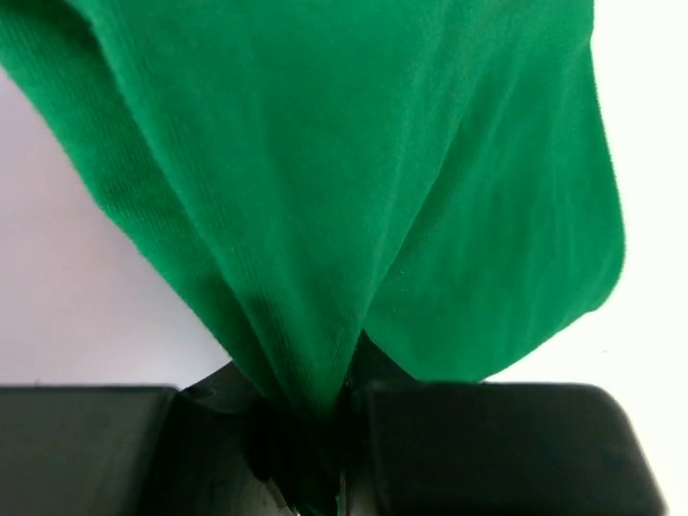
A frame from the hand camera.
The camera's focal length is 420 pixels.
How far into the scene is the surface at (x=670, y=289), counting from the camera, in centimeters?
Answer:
27.3 cm
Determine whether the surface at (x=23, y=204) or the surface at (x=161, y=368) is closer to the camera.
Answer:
the surface at (x=23, y=204)
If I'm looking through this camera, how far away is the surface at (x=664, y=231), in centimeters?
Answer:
26.7 cm
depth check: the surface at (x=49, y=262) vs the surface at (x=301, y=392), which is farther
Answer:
the surface at (x=49, y=262)
